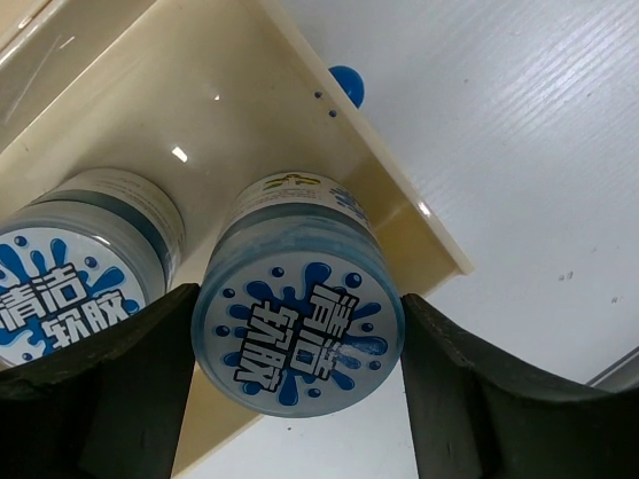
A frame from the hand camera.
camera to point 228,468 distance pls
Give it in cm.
28.6
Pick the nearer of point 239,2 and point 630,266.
point 239,2
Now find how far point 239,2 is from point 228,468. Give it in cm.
26.6
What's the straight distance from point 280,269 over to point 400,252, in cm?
9.4
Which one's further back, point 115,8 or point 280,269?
point 115,8
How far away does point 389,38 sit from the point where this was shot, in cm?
20.0
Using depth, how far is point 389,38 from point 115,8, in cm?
11.1
